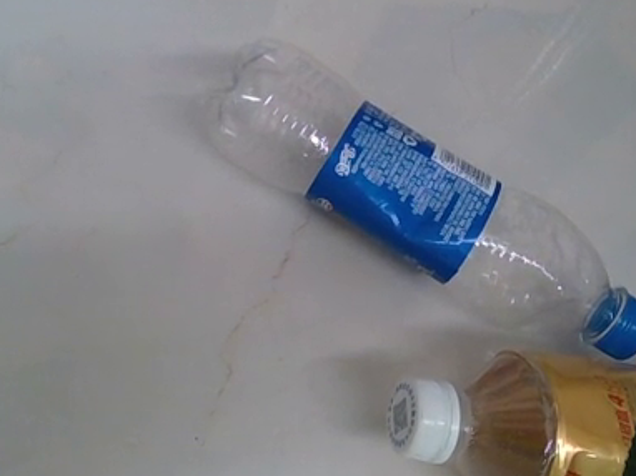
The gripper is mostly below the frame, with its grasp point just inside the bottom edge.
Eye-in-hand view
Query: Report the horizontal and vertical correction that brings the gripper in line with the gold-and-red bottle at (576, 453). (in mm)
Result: right 99, then down 102
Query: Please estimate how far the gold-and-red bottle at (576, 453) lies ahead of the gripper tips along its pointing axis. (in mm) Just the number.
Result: 99
